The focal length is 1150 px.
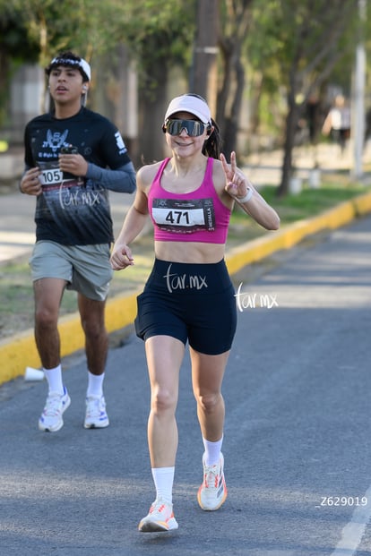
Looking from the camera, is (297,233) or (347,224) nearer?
(297,233)

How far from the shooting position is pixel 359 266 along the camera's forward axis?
1395 cm

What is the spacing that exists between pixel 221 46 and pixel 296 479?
479 inches

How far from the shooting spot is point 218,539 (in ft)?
15.9

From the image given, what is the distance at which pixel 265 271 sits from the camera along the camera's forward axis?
529 inches

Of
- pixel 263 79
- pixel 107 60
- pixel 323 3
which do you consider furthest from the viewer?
pixel 263 79

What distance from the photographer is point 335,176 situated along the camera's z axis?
2783 centimetres

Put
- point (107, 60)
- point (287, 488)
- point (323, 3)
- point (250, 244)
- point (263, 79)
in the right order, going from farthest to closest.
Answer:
point (263, 79), point (323, 3), point (107, 60), point (250, 244), point (287, 488)

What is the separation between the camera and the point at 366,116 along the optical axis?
38.2 meters

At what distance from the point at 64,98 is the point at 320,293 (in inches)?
229

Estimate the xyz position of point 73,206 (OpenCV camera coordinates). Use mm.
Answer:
(-643, -410, 6578)

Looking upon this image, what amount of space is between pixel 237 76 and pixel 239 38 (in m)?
0.56

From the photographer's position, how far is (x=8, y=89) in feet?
104

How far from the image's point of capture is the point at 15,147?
2725cm

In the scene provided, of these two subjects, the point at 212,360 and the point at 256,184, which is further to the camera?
the point at 256,184

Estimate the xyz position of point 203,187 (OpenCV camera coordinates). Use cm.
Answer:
(8, -40, 504)

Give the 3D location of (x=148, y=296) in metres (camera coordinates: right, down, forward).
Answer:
(-0.17, 0.08, 5.14)

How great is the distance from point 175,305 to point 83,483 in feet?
3.82

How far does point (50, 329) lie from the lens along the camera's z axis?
6457 mm

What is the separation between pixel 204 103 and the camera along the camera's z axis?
509 centimetres

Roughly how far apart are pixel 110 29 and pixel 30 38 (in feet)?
15.3

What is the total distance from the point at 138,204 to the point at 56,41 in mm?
12129

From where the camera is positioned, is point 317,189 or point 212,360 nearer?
point 212,360
